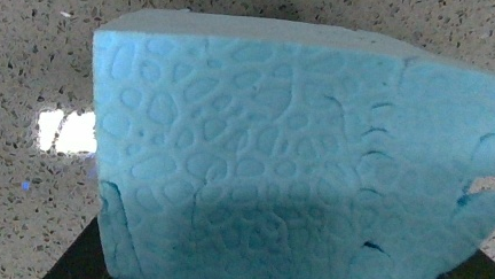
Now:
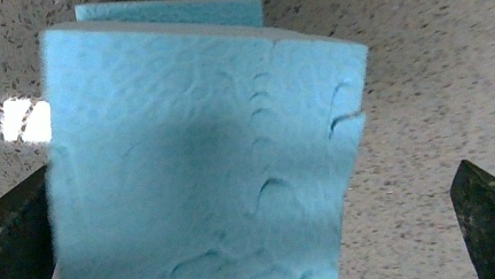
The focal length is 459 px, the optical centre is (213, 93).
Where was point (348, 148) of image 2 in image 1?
moved
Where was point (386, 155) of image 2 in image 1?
hidden
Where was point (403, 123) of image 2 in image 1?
hidden
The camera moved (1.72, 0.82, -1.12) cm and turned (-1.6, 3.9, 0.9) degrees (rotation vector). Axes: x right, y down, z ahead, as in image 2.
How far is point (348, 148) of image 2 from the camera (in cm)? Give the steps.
Match in image 1: it moved, so can't triangulate
Estimated depth: about 8.8 cm
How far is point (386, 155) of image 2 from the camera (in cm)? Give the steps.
Match in image 1: hidden, so can't triangulate
Estimated depth: about 22.3 cm
